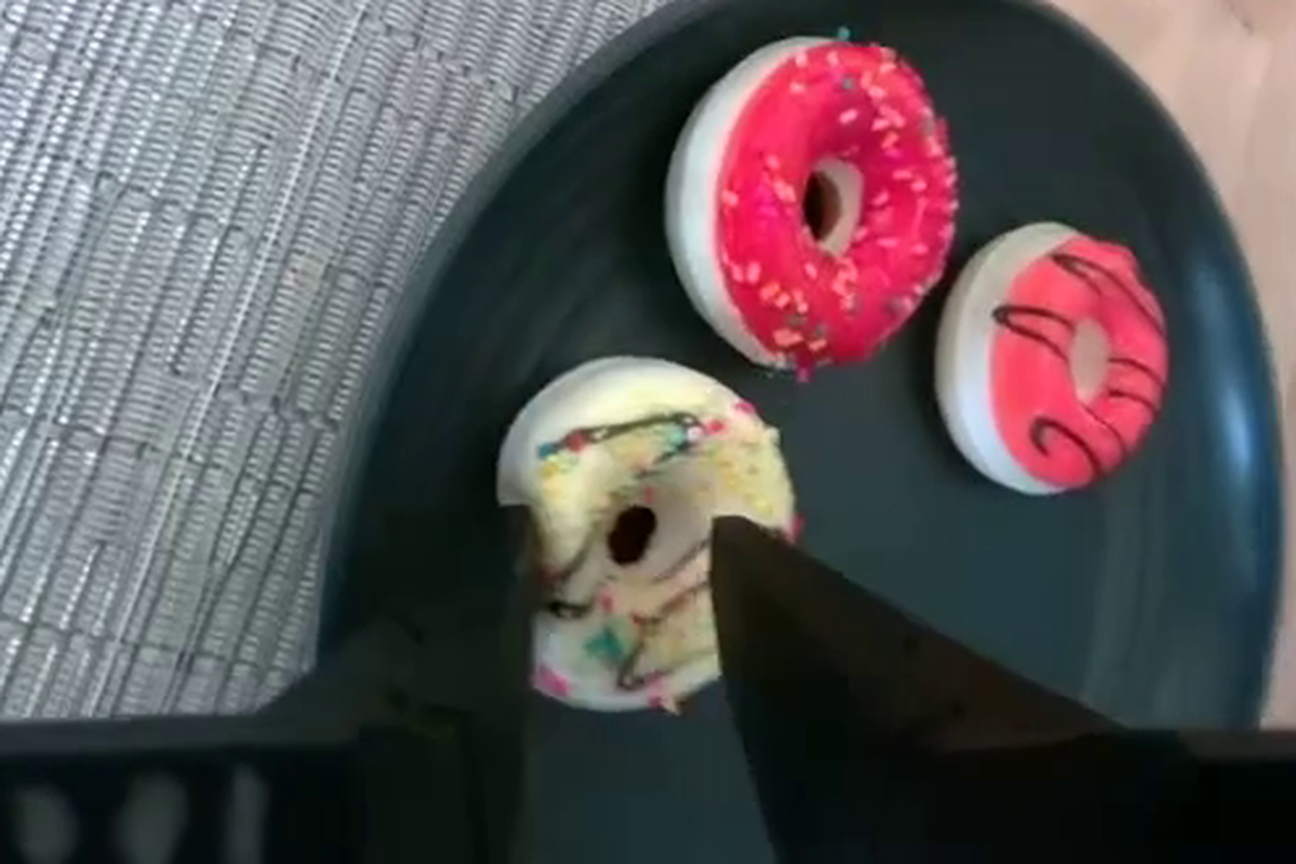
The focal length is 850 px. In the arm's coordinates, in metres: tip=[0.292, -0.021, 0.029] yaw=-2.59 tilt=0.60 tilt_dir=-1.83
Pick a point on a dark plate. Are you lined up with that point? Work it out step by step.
Dark plate: pixel (1179, 577)
Where the gripper would land, going straight down: (621, 547)
Offset right in the image ≈ 0.159 m
Offset up in the image ≈ -0.018 m
Image right, in the arm's axes = (cos(yaw), sin(yaw)) = (cos(-2.59), sin(-2.59)) = (-0.852, -0.524)
Image up, in the arm's axes = (-sin(yaw), cos(yaw)) = (0.524, -0.852)
Move = offset right · image right + offset up · image up = 0.159 · (-0.852, -0.524) + (-0.018) · (0.524, -0.852) = (-0.145, -0.068) m
Goal = tip + move = (0.292, -0.021) + (-0.145, -0.068) = (0.147, -0.089) m
Length of the move = √((-0.145)² + (-0.068)²) = 0.160 m
Lined up (within 0.02 m)? 0.160 ≥ 0.02, so no
